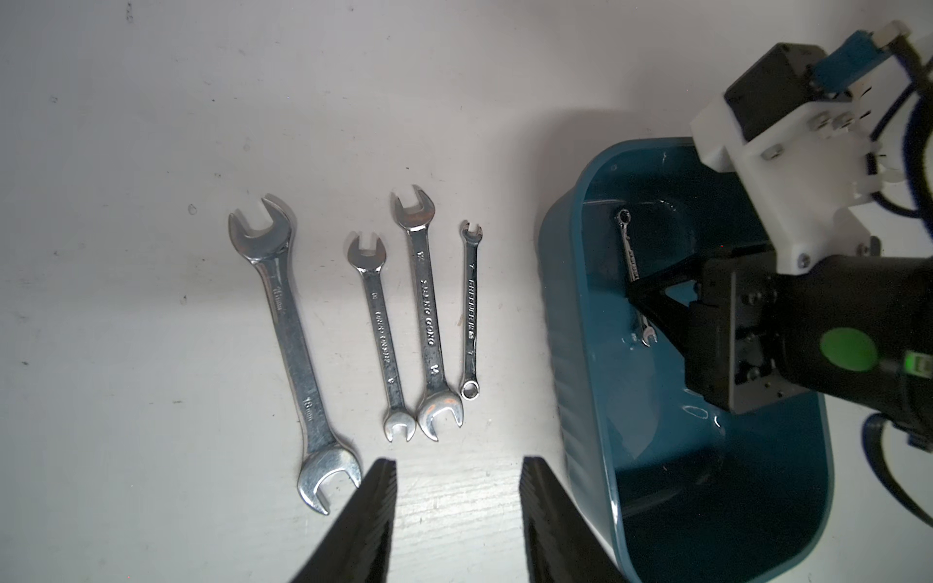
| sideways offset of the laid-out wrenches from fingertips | Left by 25 mm |
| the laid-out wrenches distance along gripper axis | 121 mm |
